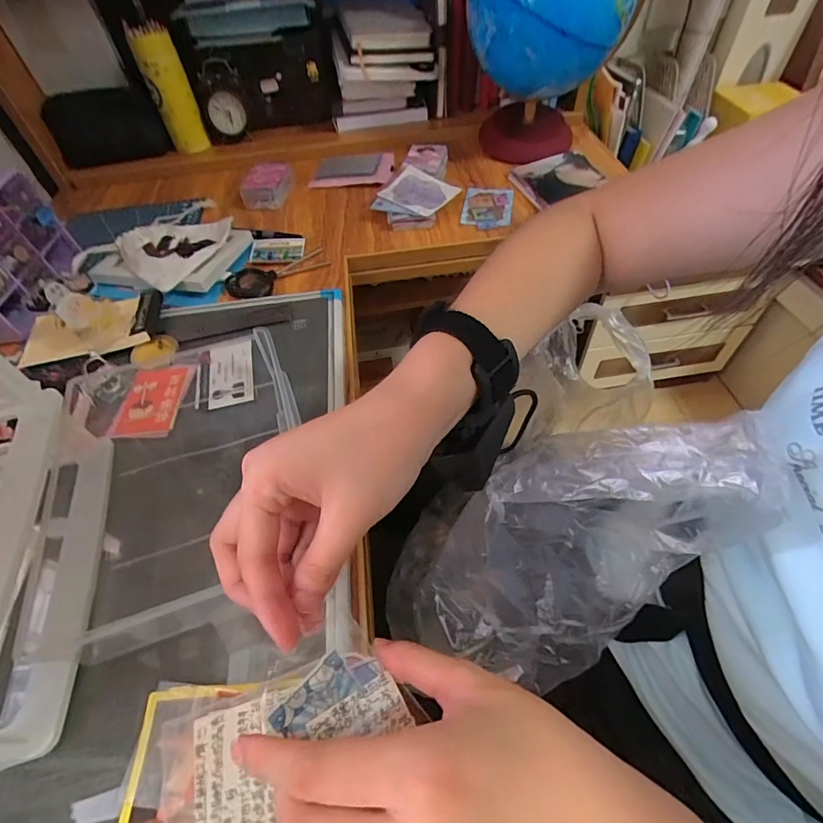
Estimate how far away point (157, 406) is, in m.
0.415
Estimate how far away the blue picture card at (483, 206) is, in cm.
63.7
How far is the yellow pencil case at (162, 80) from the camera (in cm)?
71.7
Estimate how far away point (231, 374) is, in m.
0.429
